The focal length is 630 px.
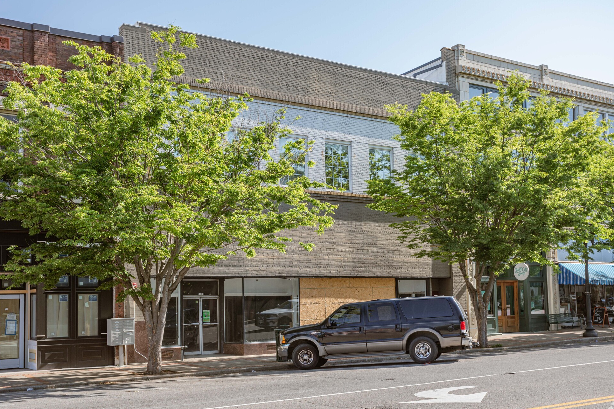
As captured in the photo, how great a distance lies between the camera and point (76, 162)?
1444cm

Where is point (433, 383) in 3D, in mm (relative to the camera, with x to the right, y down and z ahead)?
(2375, 3361, 11812)

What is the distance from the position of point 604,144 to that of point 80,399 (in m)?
19.3

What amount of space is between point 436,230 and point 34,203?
39.7 feet

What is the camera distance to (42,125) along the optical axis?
13.8 metres

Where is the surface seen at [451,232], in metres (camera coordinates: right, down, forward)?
(4.70, 0.92, 20.46)

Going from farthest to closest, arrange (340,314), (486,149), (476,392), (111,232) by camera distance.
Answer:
(486,149)
(340,314)
(111,232)
(476,392)

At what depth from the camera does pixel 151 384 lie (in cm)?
1393

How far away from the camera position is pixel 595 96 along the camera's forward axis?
108 ft

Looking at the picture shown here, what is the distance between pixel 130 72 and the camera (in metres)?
14.8

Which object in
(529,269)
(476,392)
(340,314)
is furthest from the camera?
(529,269)

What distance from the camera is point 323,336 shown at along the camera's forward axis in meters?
16.1

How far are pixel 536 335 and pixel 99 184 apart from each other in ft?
65.4

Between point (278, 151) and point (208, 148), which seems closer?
point (208, 148)

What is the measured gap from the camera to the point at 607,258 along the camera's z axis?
32300 mm

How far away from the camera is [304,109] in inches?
902

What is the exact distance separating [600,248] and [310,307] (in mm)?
11299

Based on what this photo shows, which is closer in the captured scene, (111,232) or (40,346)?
(111,232)

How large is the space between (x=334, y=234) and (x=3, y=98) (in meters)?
11.7

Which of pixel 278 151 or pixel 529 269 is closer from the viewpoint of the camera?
pixel 278 151

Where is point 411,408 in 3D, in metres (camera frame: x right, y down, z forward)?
(1.52, 2.97, 9.16)

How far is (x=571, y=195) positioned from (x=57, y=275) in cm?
1533

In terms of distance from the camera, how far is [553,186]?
2010cm
